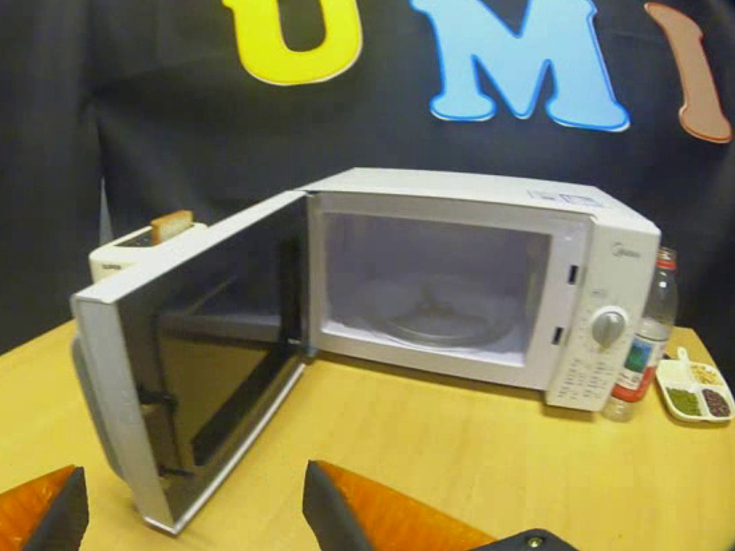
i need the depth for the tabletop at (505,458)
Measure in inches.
16.0
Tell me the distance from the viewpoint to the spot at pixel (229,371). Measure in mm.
322
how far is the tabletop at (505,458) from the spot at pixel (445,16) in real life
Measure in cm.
76.7
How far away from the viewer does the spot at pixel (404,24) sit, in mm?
691
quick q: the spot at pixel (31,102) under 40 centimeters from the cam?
No
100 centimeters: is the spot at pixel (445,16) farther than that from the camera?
No
